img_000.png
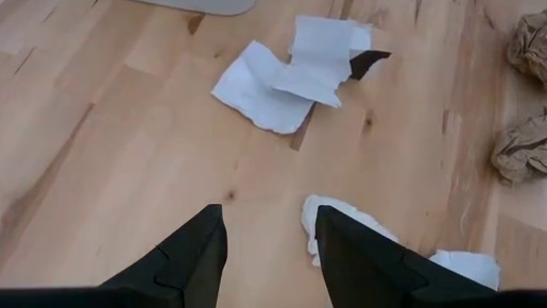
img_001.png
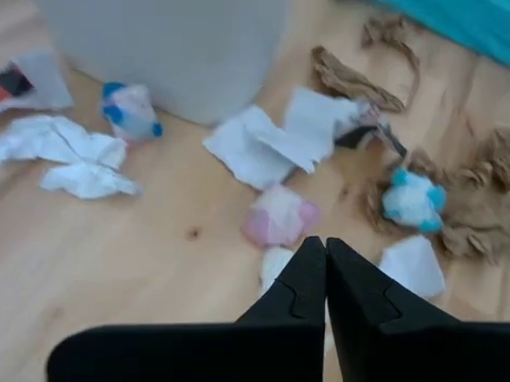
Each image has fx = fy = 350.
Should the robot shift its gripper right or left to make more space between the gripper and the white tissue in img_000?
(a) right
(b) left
b
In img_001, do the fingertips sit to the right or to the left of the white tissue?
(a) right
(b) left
a
